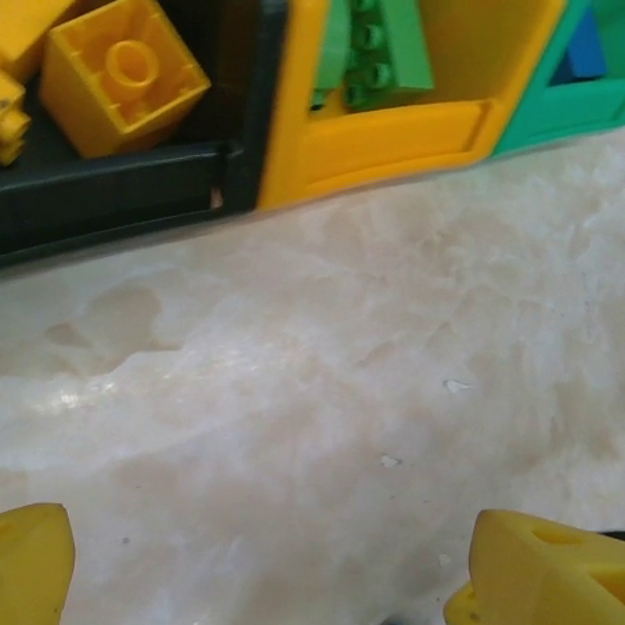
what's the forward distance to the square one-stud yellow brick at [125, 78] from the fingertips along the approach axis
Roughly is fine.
0.10 m

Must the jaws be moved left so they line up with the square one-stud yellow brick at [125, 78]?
yes

